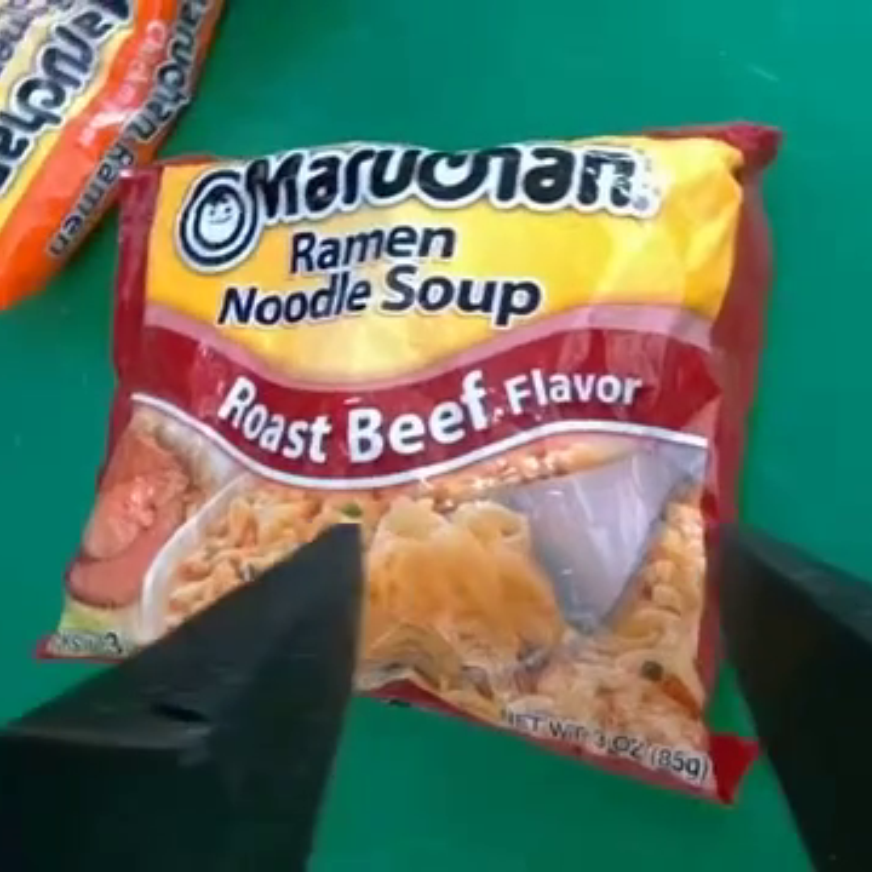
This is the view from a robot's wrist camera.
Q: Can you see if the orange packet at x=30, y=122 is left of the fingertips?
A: Yes.
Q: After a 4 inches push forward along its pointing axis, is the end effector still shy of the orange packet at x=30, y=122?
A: Yes.
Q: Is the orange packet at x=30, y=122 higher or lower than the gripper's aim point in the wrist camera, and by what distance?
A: 2.3 inches up in the wrist view.
